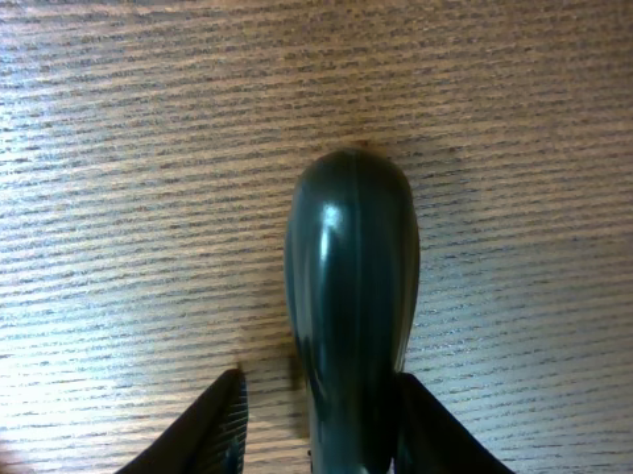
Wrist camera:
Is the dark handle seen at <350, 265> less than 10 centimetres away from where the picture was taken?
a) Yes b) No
a

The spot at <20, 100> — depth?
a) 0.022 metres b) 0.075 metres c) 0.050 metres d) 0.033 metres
b

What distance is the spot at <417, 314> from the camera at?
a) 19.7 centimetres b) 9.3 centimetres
b

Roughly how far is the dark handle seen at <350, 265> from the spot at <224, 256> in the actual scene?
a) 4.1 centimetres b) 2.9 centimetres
b

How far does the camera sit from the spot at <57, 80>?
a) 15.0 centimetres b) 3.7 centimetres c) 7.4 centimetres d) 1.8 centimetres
c

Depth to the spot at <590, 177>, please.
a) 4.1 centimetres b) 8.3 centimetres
b

